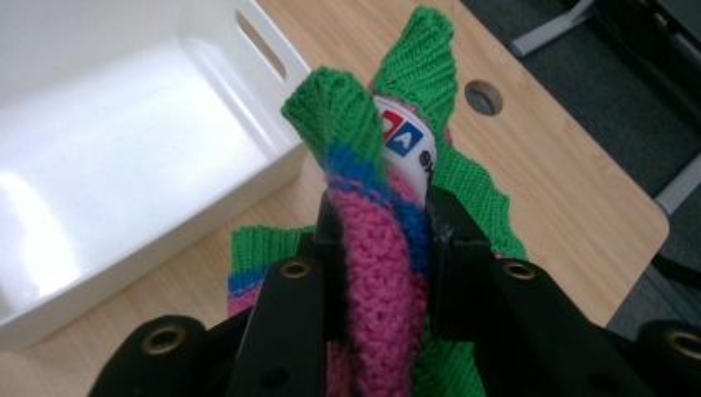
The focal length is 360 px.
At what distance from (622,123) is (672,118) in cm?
26.1

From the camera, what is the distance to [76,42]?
290 mm

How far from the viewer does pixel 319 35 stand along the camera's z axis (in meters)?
0.391

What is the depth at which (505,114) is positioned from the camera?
0.414 metres

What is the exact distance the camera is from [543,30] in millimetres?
1377

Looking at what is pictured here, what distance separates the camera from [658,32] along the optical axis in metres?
1.379

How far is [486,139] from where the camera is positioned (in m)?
0.395

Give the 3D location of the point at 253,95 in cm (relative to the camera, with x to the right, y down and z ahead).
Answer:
(-9.2, -9.8, 34.2)

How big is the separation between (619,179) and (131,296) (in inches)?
20.26

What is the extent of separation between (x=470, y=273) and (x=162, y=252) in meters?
0.241

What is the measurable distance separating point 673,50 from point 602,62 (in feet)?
0.802

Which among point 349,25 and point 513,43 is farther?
point 513,43

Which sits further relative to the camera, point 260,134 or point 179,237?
point 260,134

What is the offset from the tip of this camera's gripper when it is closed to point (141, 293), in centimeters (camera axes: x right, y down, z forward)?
(-16.5, 6.5, 15.5)

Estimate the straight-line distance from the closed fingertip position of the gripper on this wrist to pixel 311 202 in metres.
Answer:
0.215

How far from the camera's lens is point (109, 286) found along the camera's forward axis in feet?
0.800

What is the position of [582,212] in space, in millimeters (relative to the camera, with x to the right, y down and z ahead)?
(256, 16, 392)

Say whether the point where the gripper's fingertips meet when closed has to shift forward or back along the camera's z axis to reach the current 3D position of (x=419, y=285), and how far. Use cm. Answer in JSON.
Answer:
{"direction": "back", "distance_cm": 2.8}

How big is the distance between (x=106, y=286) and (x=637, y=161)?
63.77 inches

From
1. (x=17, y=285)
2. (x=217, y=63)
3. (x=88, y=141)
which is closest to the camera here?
(x=17, y=285)

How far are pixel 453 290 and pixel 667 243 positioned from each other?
5.055 ft

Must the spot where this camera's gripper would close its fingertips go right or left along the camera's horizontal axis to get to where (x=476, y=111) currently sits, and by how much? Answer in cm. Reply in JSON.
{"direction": "right", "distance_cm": 13.5}

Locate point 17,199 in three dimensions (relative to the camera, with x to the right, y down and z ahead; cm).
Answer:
(-25.0, 0.1, 26.9)

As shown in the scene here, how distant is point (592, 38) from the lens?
1.473 meters

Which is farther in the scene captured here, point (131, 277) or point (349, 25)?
point (349, 25)

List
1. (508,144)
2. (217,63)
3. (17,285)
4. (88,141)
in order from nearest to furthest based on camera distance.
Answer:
(17,285) → (88,141) → (217,63) → (508,144)

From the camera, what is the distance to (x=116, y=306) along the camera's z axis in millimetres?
261
